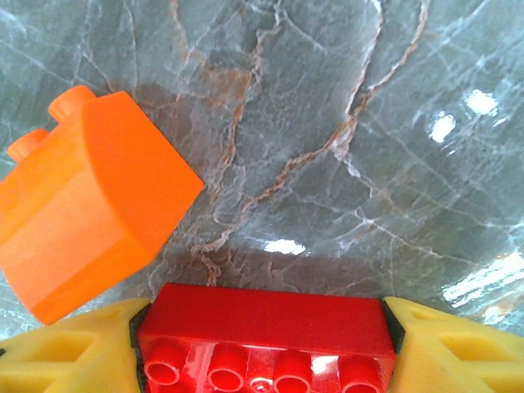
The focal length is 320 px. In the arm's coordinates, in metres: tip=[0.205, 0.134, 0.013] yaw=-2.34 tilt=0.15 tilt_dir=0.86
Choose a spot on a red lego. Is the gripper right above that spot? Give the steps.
Red lego: at (262, 327)
Going straight down, the gripper lands at: (266, 314)
Offset right in the image ≈ 0.001 m
Offset up in the image ≈ 0.008 m, ignoring height (the point only appears below the landing spot because of the viewpoint)
Image right, in the arm's axes = (cos(yaw), sin(yaw)) = (cos(-2.34), sin(-2.34)) = (-0.696, -0.718)
Image up, in the arm's axes = (-sin(yaw), cos(yaw)) = (0.718, -0.696)
Move = offset right * image right + offset up * image up = 0.001 * (-0.696, -0.718) + 0.008 * (0.718, -0.696) = (0.005, -0.006) m
Goal = tip + move = (0.205, 0.134) + (0.005, -0.006) = (0.210, 0.128) m
Length of the move = sqrt(0.005^2 + (-0.006)^2) = 0.008 m
Lined up (within 0.02 m)? 0.008 < 0.02, so yes
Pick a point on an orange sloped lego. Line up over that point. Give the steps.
Orange sloped lego: at (89, 204)
Going straight down, the gripper lands at: (266, 314)
Offset right in the image ≈ -0.025 m
Offset up in the image ≈ 0.048 m
Image right, in the arm's axes = (cos(yaw), sin(yaw)) = (cos(-2.34), sin(-2.34)) = (-0.696, -0.718)
Image up, in the arm's axes = (-sin(yaw), cos(yaw)) = (0.718, -0.696)
Move = offset right * image right + offset up * image up = -0.025 * (-0.696, -0.718) + 0.048 * (0.718, -0.696) = (0.052, -0.015) m
Goal = tip + move = (0.205, 0.134) + (0.052, -0.015) = (0.257, 0.119) m
Length of the move = sqrt(0.052^2 + (-0.015)^2) = 0.054 m
Already lined up (within 0.02 m)? 0.054 >= 0.02, so no
